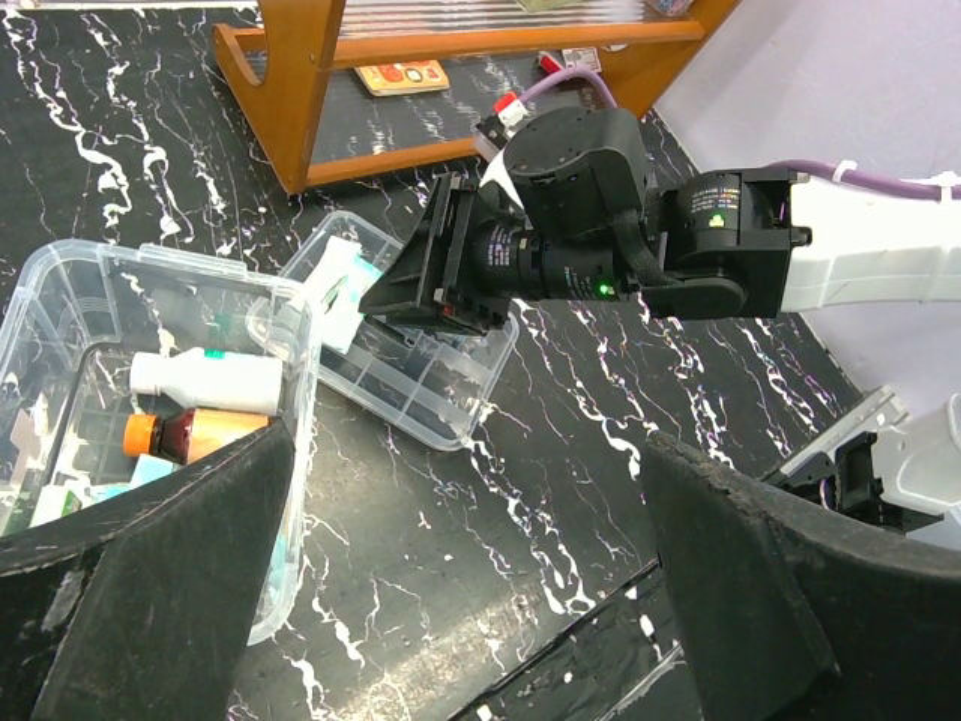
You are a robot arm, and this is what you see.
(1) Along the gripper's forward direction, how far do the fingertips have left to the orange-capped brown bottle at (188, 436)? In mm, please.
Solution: 131 mm
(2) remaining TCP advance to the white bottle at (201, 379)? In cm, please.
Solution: 17.2 cm
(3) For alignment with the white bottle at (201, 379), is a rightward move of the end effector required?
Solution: no
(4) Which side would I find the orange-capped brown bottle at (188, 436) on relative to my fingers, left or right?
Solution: left
